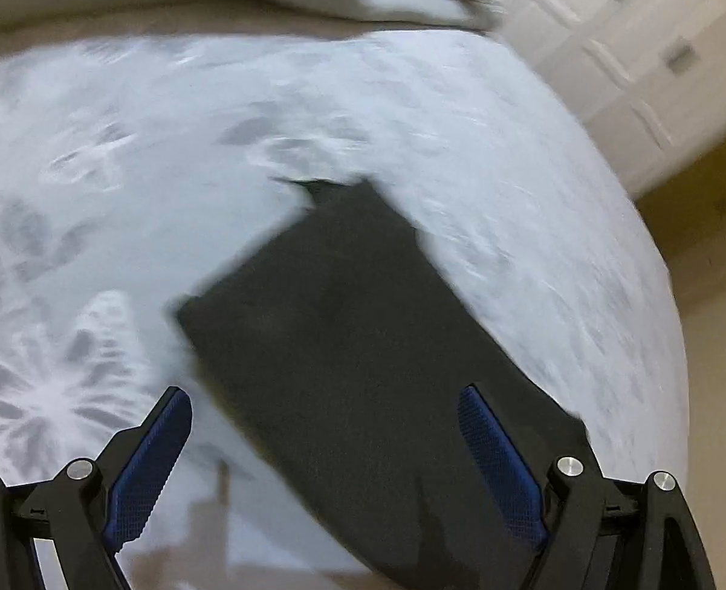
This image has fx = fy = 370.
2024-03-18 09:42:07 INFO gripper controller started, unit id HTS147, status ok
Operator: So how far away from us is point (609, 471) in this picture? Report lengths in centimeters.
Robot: 35 cm
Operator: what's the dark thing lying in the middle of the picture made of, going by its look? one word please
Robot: fabric
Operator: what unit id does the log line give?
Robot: HTS147
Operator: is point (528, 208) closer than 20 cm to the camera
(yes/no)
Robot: no
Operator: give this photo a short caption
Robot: dark cloth on a patterned bed
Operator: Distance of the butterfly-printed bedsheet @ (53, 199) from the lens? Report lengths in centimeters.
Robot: 15 cm
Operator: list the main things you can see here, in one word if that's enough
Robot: cloth, bedsheet, gripper, drawers
